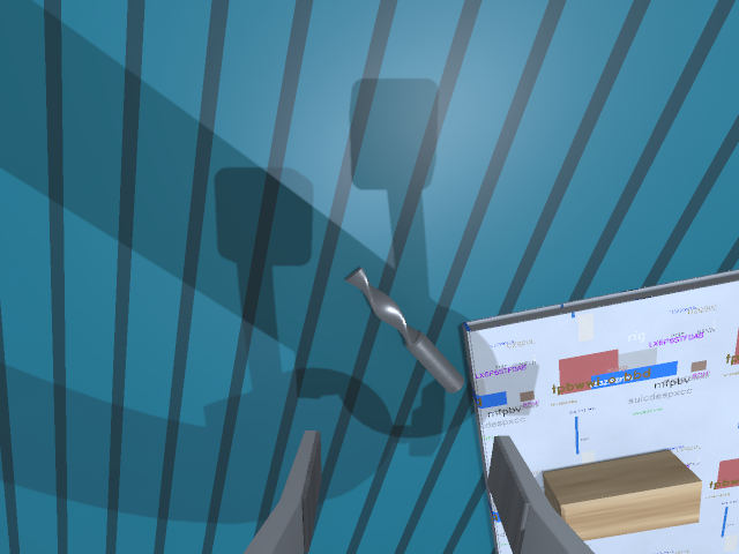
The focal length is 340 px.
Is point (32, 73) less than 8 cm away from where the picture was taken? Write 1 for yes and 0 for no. 0
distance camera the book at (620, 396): Around 17.5 cm.
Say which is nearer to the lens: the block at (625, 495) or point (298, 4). Point (298, 4).
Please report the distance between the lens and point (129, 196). Around 15.5 cm.
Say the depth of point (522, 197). Around 15.4 cm.
